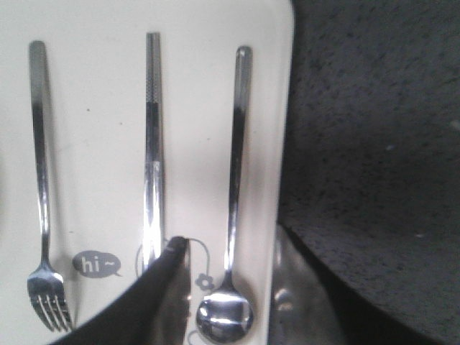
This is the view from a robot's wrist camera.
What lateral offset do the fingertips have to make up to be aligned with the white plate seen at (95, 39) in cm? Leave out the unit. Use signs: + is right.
-8.6
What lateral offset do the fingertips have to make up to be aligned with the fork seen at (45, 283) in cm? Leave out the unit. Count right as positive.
-11.6
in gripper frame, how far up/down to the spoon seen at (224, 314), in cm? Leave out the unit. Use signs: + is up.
-9.3
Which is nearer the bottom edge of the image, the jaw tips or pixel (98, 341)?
pixel (98, 341)
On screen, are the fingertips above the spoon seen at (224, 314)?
yes
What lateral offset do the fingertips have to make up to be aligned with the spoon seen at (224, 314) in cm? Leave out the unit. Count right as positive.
-0.6
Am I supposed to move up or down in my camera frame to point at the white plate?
up
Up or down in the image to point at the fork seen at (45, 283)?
down
